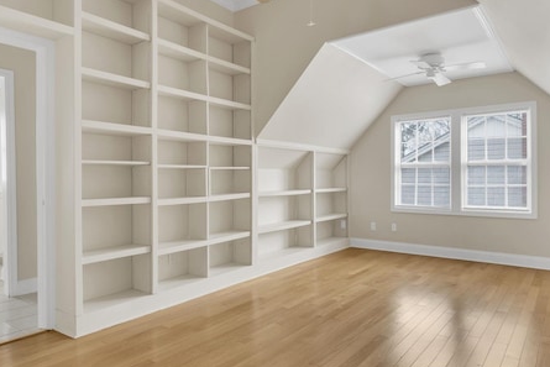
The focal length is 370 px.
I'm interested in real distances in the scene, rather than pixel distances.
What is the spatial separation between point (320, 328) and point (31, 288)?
11.1 ft

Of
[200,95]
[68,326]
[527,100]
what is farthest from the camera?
[527,100]

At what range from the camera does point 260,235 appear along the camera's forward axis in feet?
17.5

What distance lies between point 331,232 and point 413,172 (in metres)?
1.80

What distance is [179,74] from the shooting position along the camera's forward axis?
168 inches

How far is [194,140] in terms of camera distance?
13.3 feet

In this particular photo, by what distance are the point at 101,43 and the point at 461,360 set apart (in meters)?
3.90

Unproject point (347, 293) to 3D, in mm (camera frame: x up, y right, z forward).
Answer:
(-1175, 786, 3863)

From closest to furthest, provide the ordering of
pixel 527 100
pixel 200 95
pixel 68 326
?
pixel 68 326
pixel 200 95
pixel 527 100

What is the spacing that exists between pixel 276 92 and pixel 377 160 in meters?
2.58

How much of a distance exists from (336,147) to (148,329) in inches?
164

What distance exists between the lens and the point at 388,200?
609cm

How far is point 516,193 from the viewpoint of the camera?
16.4ft

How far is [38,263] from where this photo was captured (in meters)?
3.21

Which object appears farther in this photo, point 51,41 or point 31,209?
point 31,209

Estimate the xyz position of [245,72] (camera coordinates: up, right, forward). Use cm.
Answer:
(134, -34, 463)

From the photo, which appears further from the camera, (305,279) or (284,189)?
(284,189)

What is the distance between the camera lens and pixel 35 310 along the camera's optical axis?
3693 millimetres

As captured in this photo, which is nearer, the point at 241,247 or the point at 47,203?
the point at 47,203

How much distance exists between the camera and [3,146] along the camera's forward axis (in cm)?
431

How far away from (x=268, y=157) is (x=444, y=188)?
280 cm

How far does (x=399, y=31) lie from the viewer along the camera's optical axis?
3.75 meters

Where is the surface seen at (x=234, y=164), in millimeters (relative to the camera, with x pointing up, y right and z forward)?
(226, -496, 4809)
